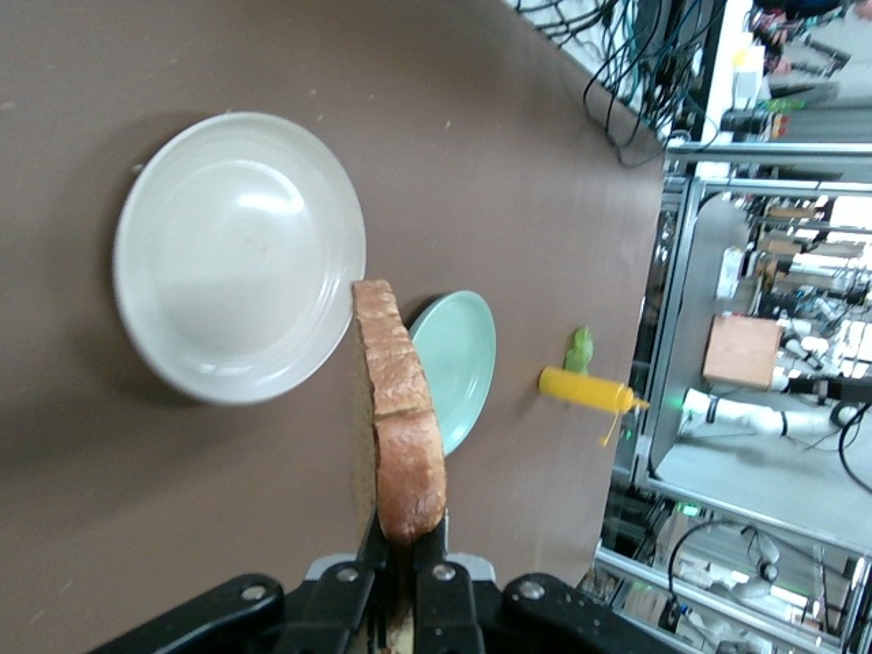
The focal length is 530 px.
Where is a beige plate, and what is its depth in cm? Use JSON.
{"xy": [150, 314], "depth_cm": 31.8}
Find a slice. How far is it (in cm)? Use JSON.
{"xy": [402, 429], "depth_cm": 13.4}
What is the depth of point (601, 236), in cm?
105.8
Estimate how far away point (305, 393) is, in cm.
46.3
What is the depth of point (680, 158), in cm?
143.3
